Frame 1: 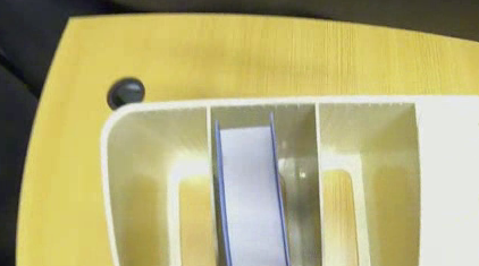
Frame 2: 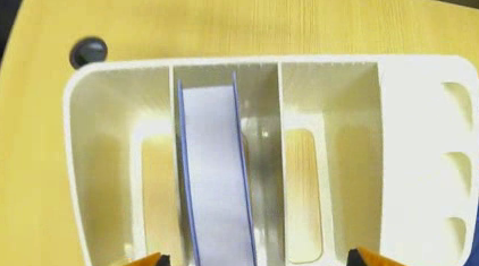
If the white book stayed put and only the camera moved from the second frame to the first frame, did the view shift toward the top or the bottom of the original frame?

the top

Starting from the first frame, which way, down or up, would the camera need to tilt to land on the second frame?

down

